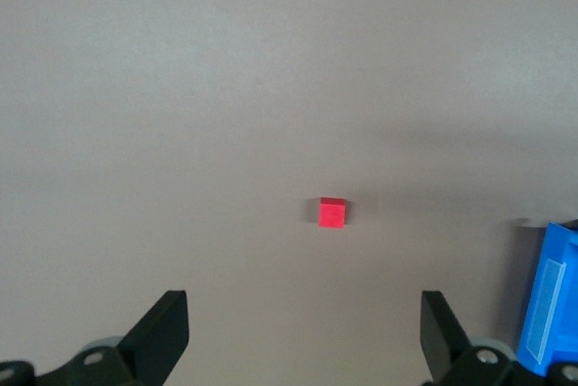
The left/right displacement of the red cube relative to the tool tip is 1.3 cm to the right.
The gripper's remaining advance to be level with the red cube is 39.9 cm.
